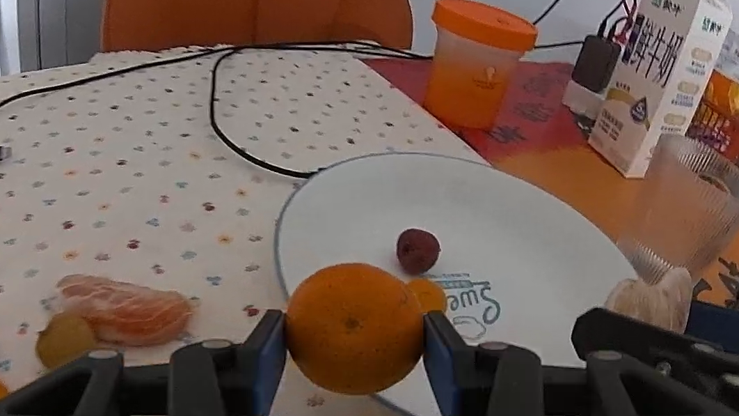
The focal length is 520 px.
To centre the orange cup in a zoomed-in view, which direction should the view window pan, right or left?

Right.

When shrinking the frame from the left edge only, which survives the crop longest, the round brown-yellow fruit at pixel (354, 320) or the orange cup?

The orange cup.

Compared with the dark red fruit at pixel (416, 248), does the orange cup need the focus ring turned more toward infinity?

Yes.

When grasped by the same hand, would the milk carton at pixel (682, 21) stick out further from the fingers than the round brown-yellow fruit at pixel (354, 320)?

Yes.

If the two vertical halves of the frame changed places, would the milk carton at pixel (682, 21) be found to the left of the centre line?

Yes.

